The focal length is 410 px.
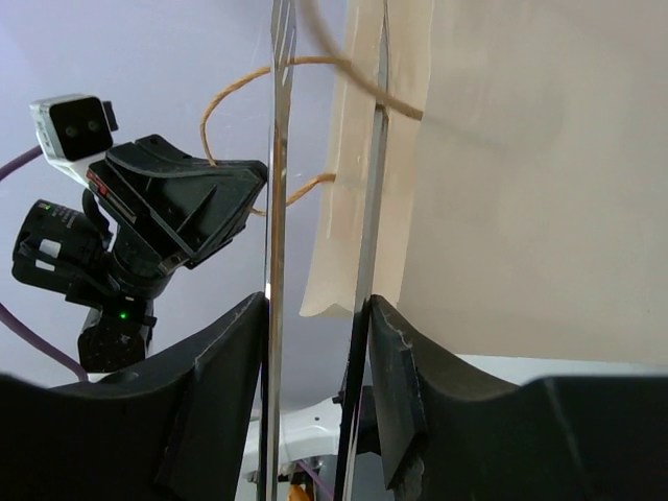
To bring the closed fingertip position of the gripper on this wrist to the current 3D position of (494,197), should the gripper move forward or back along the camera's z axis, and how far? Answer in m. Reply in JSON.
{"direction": "forward", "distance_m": 0.037}

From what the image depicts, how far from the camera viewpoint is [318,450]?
0.556 m

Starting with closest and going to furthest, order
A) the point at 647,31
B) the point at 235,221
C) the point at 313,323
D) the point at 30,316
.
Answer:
the point at 647,31 → the point at 235,221 → the point at 30,316 → the point at 313,323

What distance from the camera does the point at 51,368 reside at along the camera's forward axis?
72.4 centimetres

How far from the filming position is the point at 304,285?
84.3 centimetres

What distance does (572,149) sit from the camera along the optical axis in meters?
0.191

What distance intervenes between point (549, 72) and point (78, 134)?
0.309 m

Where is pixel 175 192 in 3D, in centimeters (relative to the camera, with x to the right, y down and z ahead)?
(-11.0, -4.5, 28.3)

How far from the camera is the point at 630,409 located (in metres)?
0.032

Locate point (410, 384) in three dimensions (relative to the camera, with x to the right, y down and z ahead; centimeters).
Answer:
(1.4, 2.3, 7.3)

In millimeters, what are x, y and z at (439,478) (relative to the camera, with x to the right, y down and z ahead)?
(16, 33, 60)

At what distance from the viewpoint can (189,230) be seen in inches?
11.20

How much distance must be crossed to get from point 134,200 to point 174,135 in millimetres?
425

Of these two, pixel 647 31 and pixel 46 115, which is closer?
pixel 647 31

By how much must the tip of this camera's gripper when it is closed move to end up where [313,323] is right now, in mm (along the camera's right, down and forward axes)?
(-39, 127, 737)

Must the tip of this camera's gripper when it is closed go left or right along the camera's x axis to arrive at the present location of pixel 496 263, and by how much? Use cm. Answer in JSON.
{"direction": "right", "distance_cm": 7.9}

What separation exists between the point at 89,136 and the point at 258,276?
1.679ft

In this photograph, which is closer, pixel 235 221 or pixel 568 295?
pixel 568 295

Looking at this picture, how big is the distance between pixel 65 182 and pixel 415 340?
698mm

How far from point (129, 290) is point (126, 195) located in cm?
10.4

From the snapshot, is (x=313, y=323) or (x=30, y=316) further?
(x=313, y=323)

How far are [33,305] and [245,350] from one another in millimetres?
746

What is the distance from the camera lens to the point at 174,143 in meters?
0.666

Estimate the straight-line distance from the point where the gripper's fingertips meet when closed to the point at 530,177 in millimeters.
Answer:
119

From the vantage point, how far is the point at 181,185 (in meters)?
0.281

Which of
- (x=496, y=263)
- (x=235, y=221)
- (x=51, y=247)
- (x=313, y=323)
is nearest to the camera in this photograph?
(x=496, y=263)

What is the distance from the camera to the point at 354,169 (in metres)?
0.265
